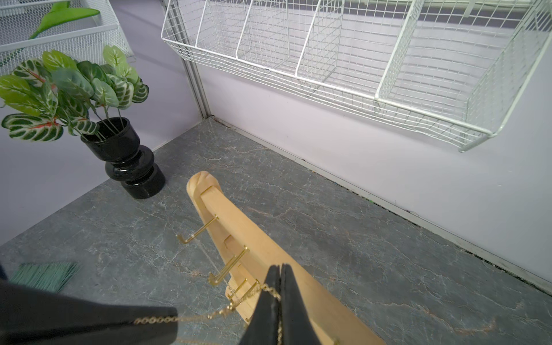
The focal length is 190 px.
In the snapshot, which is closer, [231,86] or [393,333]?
[393,333]

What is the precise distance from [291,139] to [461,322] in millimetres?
490

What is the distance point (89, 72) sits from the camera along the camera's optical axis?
365 mm

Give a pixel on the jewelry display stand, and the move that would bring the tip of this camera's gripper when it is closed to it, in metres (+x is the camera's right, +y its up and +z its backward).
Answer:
(266, 239), offset (-0.009, 0.000, -0.052)

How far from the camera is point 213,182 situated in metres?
0.180

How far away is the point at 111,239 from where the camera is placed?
1.449 ft

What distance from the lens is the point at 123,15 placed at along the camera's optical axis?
0.495 meters

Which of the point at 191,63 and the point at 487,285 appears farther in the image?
the point at 191,63

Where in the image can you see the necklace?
(209, 315)

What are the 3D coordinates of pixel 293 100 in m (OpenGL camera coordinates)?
(0.043, 0.164, -0.504)

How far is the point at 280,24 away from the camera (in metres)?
0.403

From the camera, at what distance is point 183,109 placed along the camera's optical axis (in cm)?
72.0

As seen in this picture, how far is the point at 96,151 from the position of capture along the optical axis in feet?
1.316

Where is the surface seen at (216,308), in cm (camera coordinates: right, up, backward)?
(-11.1, -23.6, -34.8)

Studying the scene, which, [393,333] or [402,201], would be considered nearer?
[393,333]

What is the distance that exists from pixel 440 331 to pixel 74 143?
0.864 metres

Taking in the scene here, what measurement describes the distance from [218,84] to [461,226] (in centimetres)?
74.2

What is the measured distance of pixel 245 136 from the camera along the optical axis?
67.6cm

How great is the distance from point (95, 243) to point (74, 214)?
12.4cm
